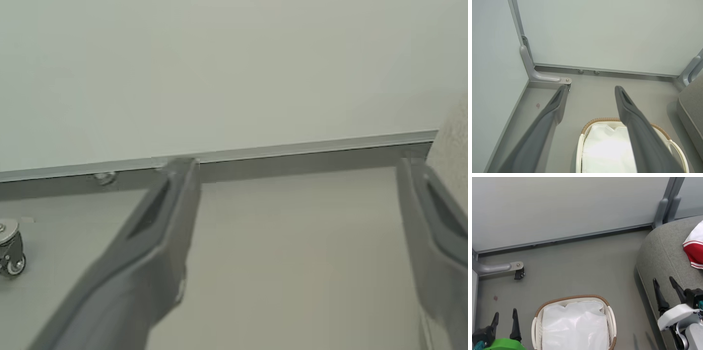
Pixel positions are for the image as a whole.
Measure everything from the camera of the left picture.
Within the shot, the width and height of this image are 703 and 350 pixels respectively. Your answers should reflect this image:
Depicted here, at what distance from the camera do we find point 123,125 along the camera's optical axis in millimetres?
733

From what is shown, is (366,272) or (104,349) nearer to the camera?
(104,349)

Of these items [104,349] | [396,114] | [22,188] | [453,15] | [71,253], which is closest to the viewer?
[104,349]

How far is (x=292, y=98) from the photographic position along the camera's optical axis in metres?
0.675

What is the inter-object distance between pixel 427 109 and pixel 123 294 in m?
0.663

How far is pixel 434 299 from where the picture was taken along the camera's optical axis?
0.277 ft

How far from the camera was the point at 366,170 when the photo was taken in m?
0.766

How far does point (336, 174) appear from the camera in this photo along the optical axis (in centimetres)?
77.3

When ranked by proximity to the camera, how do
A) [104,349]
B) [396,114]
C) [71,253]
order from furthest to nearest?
[71,253], [396,114], [104,349]

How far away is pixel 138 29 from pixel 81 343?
1.979 feet

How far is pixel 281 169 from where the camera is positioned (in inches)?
31.81

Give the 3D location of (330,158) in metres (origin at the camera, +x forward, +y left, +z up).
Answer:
(0.801, -0.158, 0.027)

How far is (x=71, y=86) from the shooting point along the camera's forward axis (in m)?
0.697

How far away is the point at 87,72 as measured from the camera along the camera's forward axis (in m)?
0.679

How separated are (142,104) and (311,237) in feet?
0.981

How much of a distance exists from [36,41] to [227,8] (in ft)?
0.834

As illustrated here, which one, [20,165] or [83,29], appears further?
[20,165]

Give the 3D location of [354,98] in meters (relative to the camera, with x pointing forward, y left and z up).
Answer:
(0.665, -0.166, 0.104)

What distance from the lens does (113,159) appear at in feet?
2.557

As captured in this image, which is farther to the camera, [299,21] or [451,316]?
[299,21]

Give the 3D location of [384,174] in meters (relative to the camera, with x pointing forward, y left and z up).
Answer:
(0.752, -0.233, 0.000)

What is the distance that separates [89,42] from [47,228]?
0.326 meters

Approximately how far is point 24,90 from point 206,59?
0.263 metres
